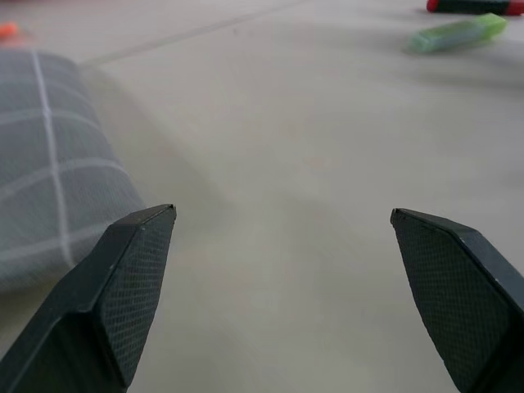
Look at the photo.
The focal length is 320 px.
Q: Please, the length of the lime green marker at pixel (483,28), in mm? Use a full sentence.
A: The true length of the lime green marker at pixel (483,28), not its pixel size, is 97 mm.
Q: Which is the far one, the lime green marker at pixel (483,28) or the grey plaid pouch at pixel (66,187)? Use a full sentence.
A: Between the lime green marker at pixel (483,28) and the grey plaid pouch at pixel (66,187), the one lying at greater depth is the lime green marker.
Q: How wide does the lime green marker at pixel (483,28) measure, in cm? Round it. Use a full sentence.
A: The lime green marker at pixel (483,28) is roughly 2 cm across.
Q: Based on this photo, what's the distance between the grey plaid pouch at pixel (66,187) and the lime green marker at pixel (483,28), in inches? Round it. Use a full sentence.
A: The distance of the grey plaid pouch at pixel (66,187) from the lime green marker at pixel (483,28) is about 15 in.
